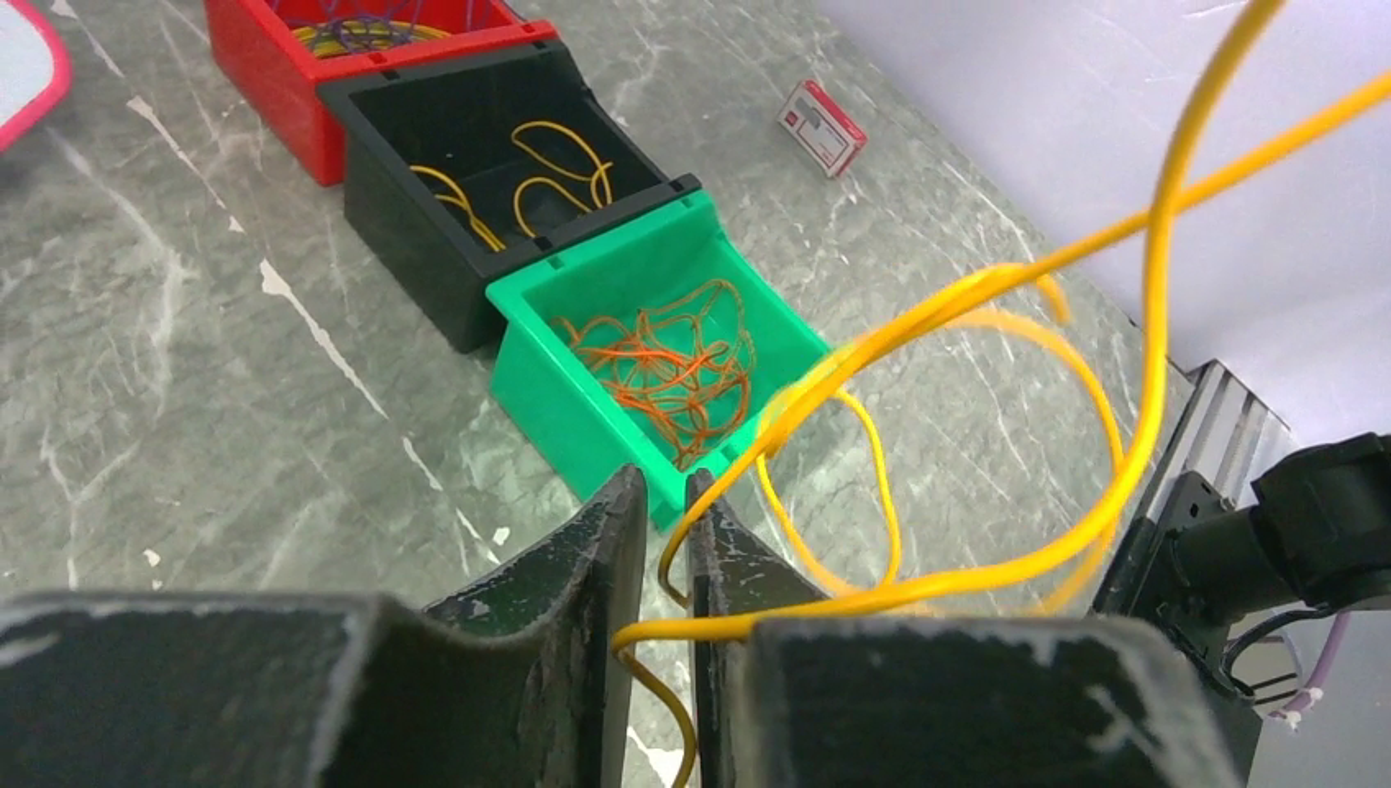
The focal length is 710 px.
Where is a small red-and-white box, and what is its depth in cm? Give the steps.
Location: (814, 119)
Edges: (789, 95), (851, 160)
Size in the image = sqrt((851 - 789)^2 + (160 - 95)^2) = 90 px
True size ≈ 7.4 cm
Distance = focal length * true size / size in the image = 710 * 7.4 / 90 = 58.4 cm
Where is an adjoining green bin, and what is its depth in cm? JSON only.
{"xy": [620, 274], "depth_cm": 35.5}
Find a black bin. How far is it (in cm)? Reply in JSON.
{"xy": [432, 115], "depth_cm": 35.3}
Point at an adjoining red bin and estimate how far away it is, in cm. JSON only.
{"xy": [268, 61], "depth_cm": 33.2}
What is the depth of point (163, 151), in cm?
34.4
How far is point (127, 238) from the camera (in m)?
0.316
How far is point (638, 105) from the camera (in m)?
0.517
